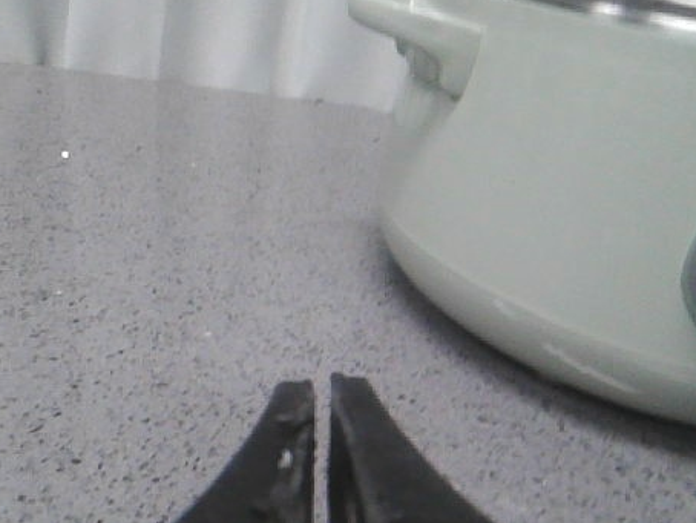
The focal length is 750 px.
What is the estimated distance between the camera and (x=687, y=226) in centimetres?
23.7

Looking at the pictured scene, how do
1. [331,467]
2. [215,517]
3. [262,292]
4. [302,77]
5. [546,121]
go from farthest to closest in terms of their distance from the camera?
[302,77], [262,292], [546,121], [331,467], [215,517]

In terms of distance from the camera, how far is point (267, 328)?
0.31 metres

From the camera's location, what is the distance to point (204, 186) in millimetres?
436

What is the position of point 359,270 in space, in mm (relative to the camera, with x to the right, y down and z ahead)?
(6, 5, 372)

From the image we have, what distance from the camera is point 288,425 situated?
9.5 centimetres

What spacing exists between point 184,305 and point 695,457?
202 millimetres

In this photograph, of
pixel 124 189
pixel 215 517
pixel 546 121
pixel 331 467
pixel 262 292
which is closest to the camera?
pixel 215 517

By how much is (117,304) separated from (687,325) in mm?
208

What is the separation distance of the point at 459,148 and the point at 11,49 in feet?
1.52

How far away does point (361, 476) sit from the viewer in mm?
83

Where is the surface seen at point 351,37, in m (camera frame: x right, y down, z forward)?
(0.003, -0.192, 0.647)

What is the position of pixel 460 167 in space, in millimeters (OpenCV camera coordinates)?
(42, -35, 284)

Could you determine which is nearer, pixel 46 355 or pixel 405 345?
pixel 46 355

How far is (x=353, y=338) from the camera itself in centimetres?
31.2

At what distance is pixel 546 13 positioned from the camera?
0.25 metres

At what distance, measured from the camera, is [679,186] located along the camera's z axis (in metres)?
0.24

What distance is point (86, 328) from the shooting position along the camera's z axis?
0.920 ft

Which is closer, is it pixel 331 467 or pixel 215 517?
pixel 215 517

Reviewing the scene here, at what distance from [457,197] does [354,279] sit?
91 millimetres

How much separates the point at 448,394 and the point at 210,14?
0.45 m

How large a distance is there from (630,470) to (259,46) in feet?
1.59

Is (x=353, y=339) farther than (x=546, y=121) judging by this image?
Yes
